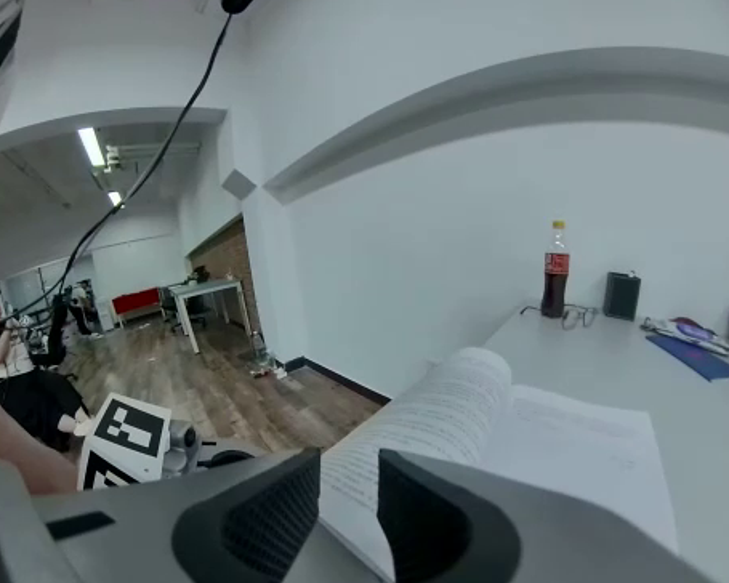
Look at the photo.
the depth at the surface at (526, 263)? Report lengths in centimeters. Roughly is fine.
78 cm.
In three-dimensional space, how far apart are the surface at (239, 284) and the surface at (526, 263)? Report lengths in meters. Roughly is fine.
3.05 m.
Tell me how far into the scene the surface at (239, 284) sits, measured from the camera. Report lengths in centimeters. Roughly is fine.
291 cm.
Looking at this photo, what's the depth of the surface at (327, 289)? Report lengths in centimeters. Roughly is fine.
162 cm.
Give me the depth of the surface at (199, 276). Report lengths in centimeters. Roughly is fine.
337 cm.
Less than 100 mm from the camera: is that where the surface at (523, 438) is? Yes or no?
No.
